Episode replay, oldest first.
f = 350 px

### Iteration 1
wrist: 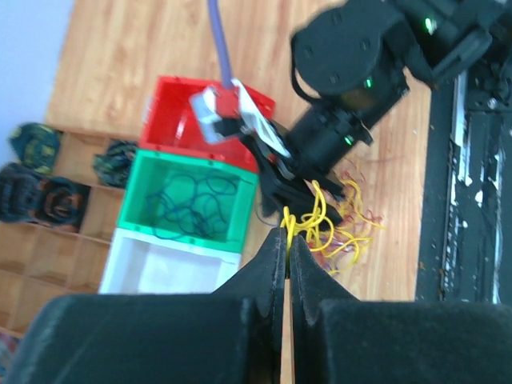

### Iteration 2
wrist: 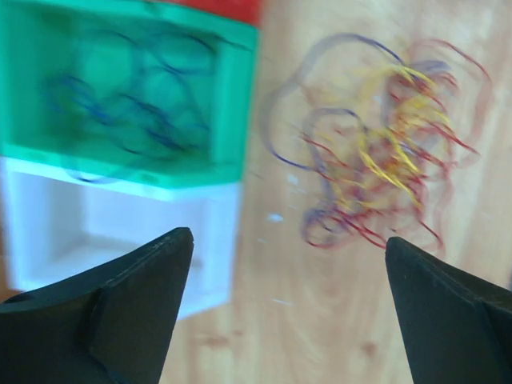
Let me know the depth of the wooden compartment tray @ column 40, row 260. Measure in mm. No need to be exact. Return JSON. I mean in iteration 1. {"answer_mm": 614}
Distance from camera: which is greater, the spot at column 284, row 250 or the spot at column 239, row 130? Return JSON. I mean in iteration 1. {"answer": "spot at column 239, row 130"}

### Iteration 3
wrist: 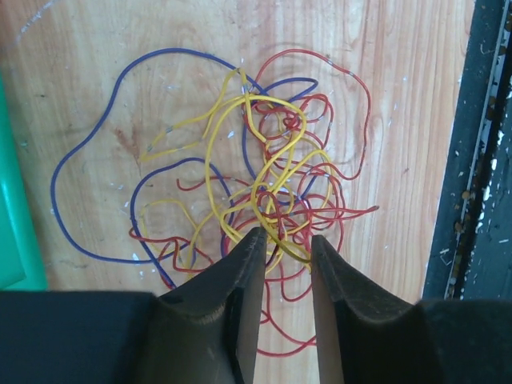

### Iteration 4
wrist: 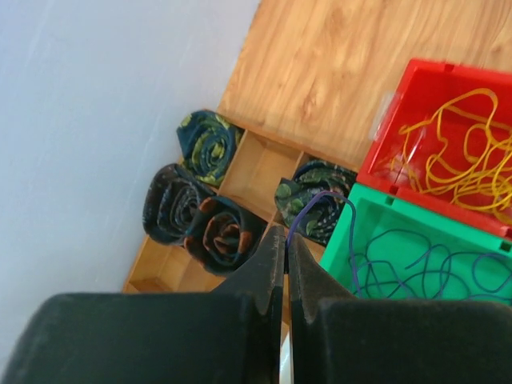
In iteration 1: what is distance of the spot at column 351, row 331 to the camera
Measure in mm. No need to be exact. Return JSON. {"answer_mm": 32}
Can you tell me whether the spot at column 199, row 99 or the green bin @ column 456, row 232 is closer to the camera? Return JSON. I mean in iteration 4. {"answer": "green bin @ column 456, row 232"}

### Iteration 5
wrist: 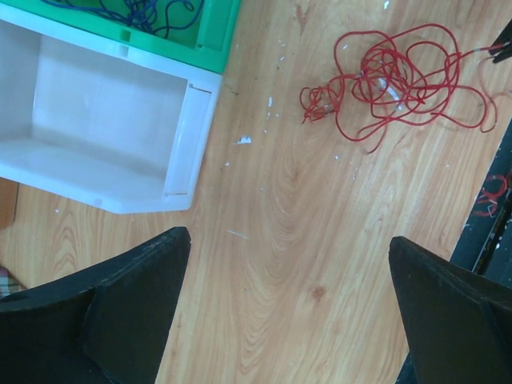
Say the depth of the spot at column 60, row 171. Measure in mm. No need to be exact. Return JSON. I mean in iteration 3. {"answer_mm": 201}
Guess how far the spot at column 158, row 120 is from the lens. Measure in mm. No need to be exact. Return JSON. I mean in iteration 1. {"answer_mm": 559}

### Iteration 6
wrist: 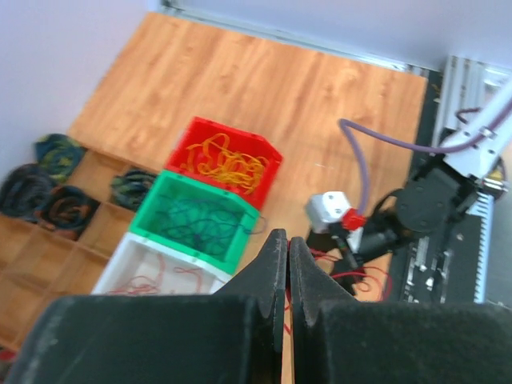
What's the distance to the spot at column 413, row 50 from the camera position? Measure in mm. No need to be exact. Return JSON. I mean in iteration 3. {"answer_mm": 198}
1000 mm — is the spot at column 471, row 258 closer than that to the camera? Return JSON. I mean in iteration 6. {"answer": true}
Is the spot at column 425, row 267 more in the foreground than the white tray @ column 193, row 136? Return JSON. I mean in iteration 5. {"answer": true}
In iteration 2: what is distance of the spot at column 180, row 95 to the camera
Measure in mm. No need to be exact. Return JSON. {"answer_mm": 313}
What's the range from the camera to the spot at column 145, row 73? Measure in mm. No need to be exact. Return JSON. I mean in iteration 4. {"answer_mm": 426}
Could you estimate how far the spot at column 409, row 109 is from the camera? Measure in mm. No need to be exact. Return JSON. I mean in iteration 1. {"answer_mm": 512}
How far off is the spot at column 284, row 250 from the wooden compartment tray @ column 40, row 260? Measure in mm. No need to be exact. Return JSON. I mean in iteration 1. {"answer_mm": 628}
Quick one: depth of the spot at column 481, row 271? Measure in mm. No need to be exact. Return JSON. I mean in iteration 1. {"answer_mm": 443}
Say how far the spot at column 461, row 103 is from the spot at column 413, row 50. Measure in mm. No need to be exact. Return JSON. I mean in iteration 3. {"answer_mm": 56}
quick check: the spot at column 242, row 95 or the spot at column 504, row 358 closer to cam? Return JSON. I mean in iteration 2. {"answer": "spot at column 504, row 358"}
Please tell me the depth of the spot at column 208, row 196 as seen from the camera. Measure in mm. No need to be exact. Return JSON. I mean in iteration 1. {"answer_mm": 575}
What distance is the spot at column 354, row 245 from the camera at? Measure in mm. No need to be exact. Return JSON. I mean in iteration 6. {"answer_mm": 418}
